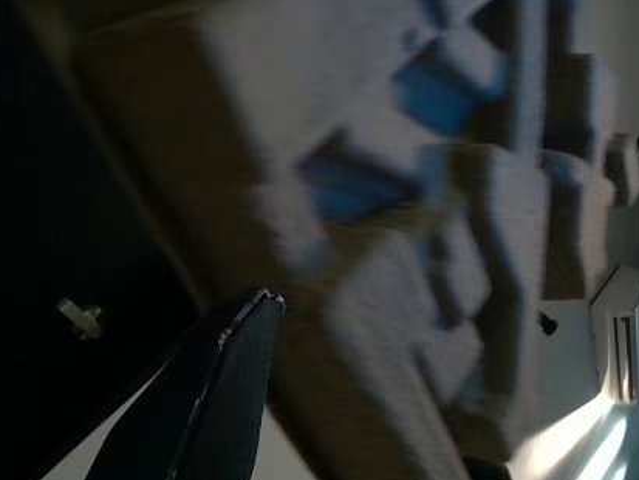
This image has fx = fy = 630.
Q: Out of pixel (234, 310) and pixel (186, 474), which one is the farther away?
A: pixel (234, 310)
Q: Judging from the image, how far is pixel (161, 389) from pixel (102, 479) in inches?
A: roughly 0.5 inches
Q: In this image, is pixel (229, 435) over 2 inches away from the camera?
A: yes
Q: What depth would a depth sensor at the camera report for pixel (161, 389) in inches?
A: roughly 3.2 inches
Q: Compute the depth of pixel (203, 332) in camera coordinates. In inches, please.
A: roughly 3.6 inches
